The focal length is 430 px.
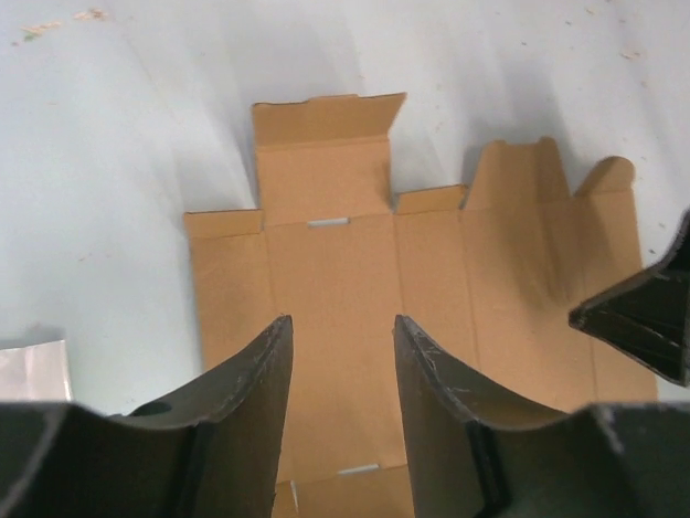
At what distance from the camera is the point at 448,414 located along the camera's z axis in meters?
0.075

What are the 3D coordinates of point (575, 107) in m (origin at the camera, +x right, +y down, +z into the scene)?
(0.168, -0.110, 0.312)

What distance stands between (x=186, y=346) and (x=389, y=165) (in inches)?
7.29

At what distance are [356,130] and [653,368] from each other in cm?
23.1

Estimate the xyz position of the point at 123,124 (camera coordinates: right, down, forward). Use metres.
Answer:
(-0.147, -0.089, 0.287)

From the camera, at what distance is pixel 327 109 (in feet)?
0.909

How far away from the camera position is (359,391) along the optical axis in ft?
0.969

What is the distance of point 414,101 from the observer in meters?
0.309

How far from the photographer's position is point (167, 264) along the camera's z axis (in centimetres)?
28.8

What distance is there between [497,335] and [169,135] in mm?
266

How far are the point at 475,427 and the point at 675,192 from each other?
36.2cm

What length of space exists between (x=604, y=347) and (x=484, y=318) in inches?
3.90

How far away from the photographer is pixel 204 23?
0.967 feet

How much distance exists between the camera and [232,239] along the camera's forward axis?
0.948 ft

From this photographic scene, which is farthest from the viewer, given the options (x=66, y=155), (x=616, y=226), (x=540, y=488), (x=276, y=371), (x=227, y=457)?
(x=616, y=226)

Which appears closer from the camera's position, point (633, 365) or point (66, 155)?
point (66, 155)

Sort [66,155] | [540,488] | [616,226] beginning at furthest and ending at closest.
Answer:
[616,226] → [66,155] → [540,488]

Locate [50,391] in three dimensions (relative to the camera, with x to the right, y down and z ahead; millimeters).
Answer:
(-186, 84, 271)

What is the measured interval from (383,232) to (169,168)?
0.151m

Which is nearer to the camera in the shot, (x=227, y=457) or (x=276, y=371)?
(x=227, y=457)

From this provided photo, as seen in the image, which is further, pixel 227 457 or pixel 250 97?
pixel 250 97

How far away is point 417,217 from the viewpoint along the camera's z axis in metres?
0.302

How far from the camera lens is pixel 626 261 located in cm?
32.3
